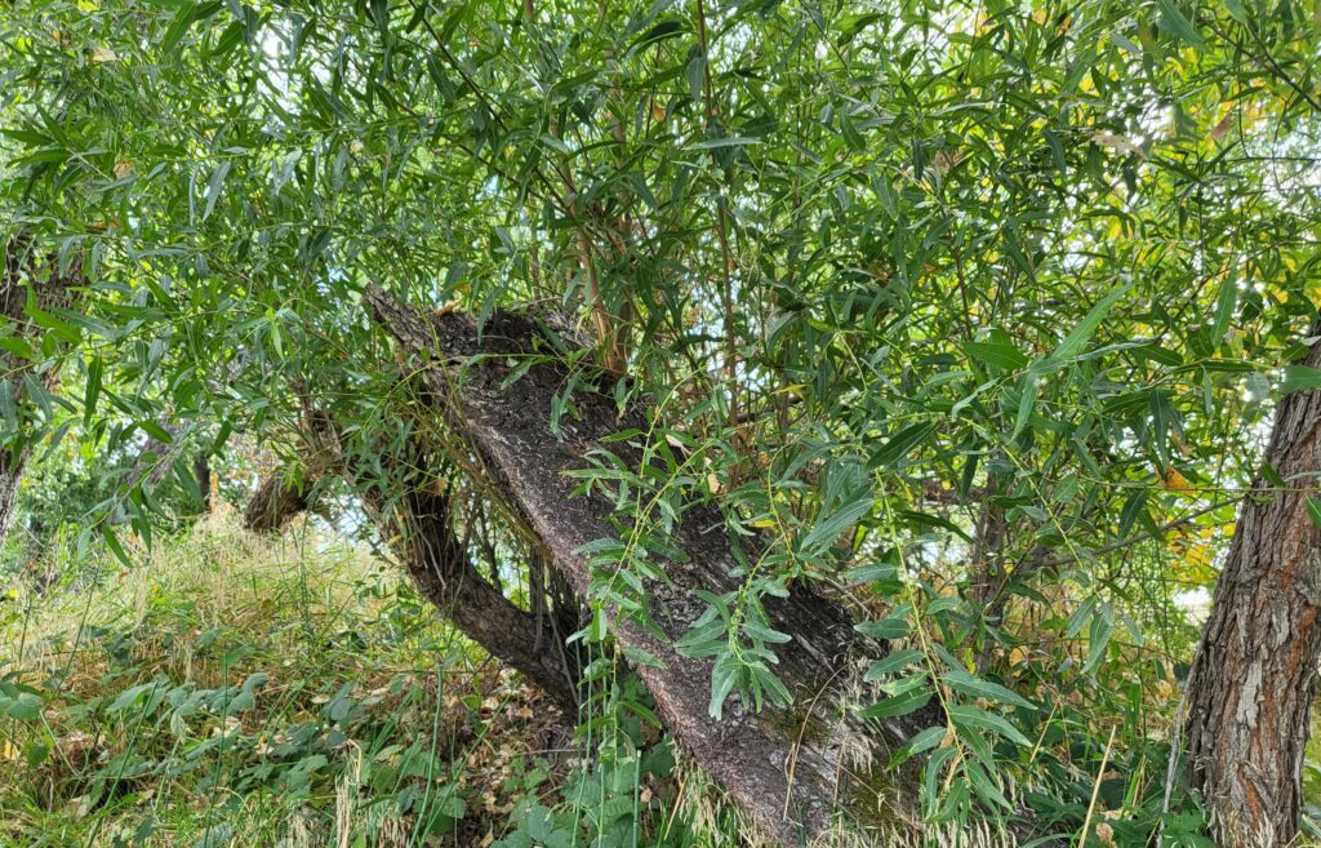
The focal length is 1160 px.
depth of the green leaf at [984, 688] ... 3.8 feet
the spot at [1199, 718] camera range ... 5.2 feet
distance the green leaf at [984, 688] to the spot at [1199, 718] ... 2.0 feet
